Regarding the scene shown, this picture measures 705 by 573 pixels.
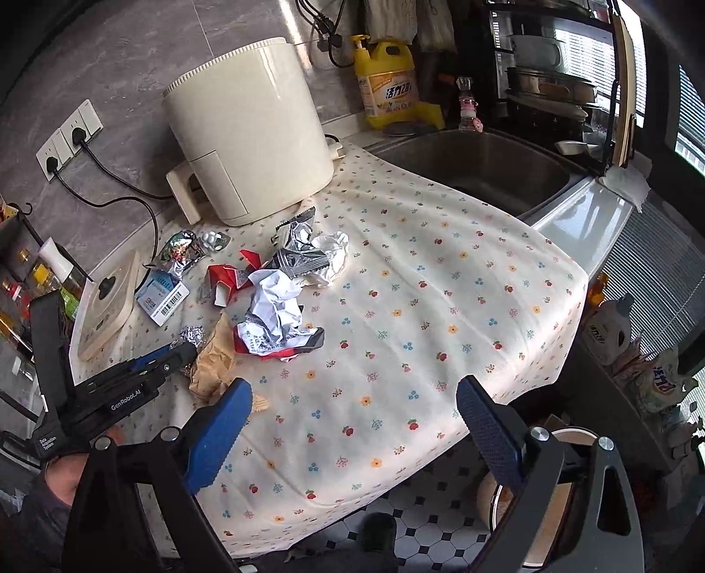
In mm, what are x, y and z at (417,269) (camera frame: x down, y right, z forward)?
(-31, 63, 254)

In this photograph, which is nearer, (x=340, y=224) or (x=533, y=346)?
(x=533, y=346)

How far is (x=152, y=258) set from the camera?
1.232ft

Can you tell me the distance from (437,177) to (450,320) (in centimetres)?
47.1

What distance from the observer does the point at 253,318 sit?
0.211 metres

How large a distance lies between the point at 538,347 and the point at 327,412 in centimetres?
18.0

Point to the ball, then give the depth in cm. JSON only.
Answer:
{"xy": [192, 336], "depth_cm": 22.2}

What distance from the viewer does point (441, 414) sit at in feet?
0.560

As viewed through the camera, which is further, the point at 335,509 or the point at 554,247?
the point at 554,247

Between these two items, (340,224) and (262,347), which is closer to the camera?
(262,347)

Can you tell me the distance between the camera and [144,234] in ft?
1.500

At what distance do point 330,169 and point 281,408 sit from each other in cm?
34.5

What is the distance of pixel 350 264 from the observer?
0.913 ft

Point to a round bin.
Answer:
[559, 507]

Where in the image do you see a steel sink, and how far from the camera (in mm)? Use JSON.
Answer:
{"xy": [480, 169], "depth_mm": 511}

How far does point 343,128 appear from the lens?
0.543m

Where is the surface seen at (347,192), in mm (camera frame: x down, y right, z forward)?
(-155, -6, 364)

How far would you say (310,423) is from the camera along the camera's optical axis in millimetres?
187

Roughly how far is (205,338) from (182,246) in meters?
0.199

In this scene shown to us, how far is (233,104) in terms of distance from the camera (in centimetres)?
23.9
